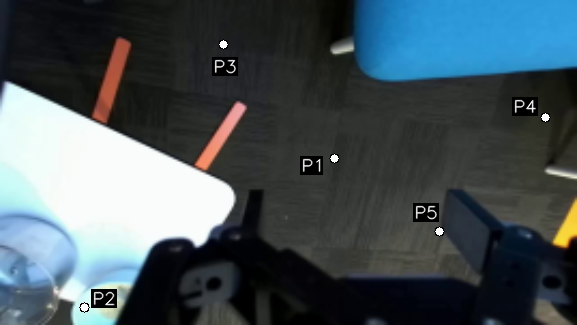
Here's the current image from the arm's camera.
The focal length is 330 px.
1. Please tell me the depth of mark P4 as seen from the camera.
Around 1.44 m.
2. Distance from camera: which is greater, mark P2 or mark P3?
Mark P3 sits farther back.
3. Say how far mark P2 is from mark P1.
Roughly 0.99 m in a straight line.
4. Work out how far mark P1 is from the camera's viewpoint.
Close to 1.36 m.
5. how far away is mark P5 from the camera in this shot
About 1.59 m from the camera.
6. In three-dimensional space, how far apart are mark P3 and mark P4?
My estimate is 1.39 m.
